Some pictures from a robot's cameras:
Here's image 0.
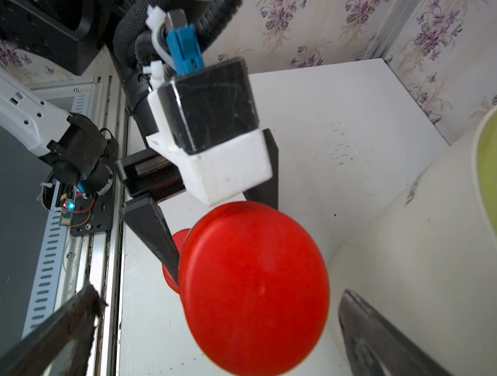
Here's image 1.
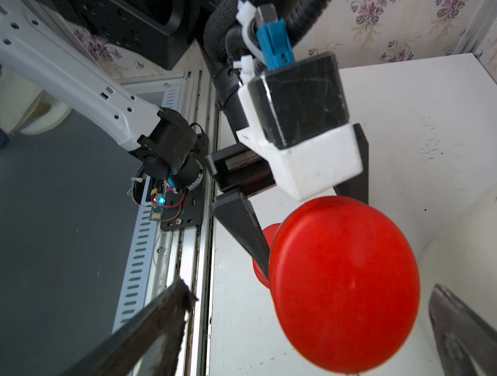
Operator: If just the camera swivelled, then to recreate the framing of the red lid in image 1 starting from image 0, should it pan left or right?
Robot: left
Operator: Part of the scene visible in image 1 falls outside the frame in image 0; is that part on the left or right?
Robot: left
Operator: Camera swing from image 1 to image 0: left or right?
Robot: right
